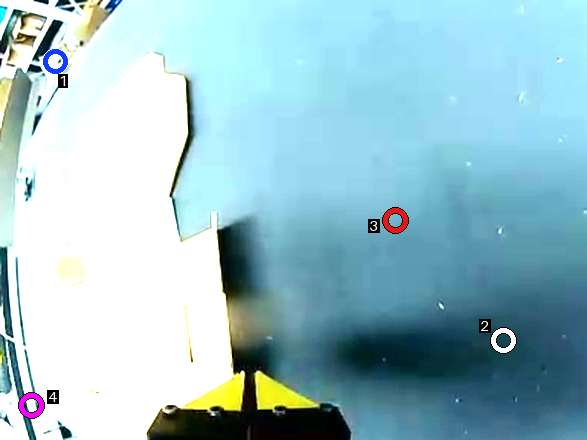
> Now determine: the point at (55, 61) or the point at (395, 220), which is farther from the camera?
My answer is the point at (55, 61).
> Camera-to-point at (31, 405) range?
Estimated at 0.835 metres.
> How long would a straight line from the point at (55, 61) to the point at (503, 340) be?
It comes to 3.505 metres.
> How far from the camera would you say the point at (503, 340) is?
Close to 0.115 metres.
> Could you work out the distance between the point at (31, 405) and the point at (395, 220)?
About 1.526 metres apart.
